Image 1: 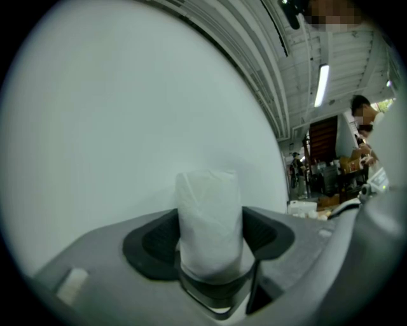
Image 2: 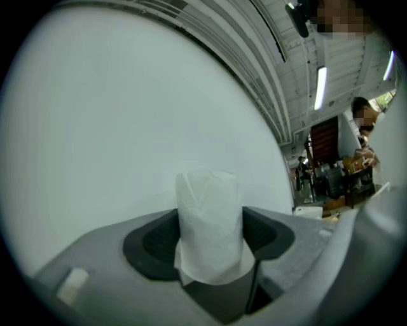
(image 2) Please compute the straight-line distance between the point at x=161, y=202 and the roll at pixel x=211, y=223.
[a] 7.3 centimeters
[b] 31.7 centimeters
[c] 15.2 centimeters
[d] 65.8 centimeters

a

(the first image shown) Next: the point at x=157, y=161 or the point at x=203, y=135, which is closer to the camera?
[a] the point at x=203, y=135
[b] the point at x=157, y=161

b

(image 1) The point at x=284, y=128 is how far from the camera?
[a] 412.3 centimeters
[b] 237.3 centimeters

b

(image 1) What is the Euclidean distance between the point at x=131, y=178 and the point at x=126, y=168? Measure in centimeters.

1.1 centimeters

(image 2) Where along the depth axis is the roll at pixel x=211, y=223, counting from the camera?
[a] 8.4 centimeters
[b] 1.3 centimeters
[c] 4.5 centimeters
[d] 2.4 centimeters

a

